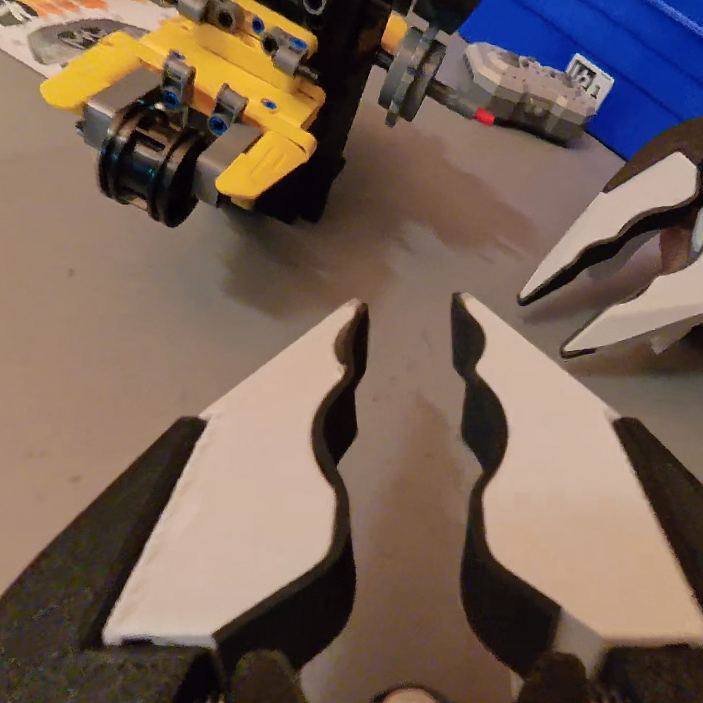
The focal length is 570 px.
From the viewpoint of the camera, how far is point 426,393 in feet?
0.765

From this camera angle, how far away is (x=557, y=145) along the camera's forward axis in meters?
0.437

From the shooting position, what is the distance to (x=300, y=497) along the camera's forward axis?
8.1cm

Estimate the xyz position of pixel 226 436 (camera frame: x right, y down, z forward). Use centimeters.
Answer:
(-1.9, 1.4, 9.4)

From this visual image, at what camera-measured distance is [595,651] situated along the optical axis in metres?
0.059

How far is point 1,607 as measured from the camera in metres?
0.074

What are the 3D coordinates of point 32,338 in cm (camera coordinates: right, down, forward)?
(-10.2, -0.4, 20.1)

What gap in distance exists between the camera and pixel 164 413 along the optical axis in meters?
0.196

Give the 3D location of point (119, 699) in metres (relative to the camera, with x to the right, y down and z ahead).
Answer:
(-0.023, 0.035, 0.060)

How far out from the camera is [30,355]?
0.197 meters

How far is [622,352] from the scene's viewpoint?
0.953 ft

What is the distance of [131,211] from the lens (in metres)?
0.252
